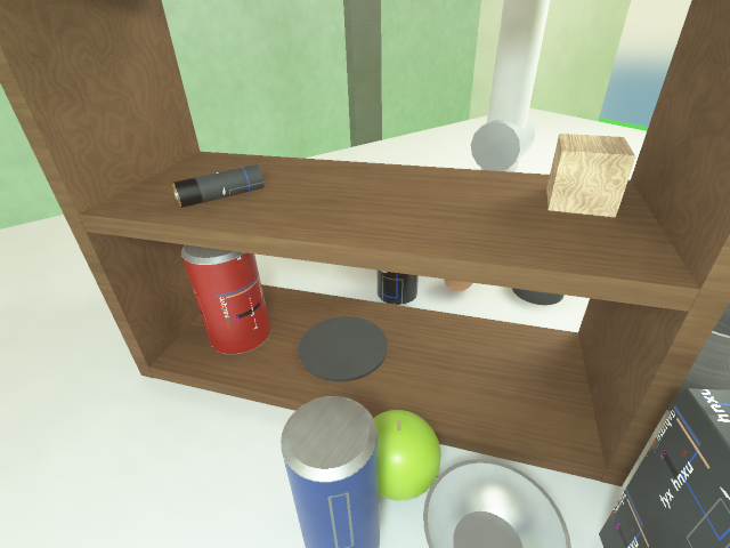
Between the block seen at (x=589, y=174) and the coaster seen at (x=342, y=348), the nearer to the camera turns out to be the block.
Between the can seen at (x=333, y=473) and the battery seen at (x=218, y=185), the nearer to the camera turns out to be the can.
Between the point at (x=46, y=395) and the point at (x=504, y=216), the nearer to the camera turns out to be the point at (x=504, y=216).
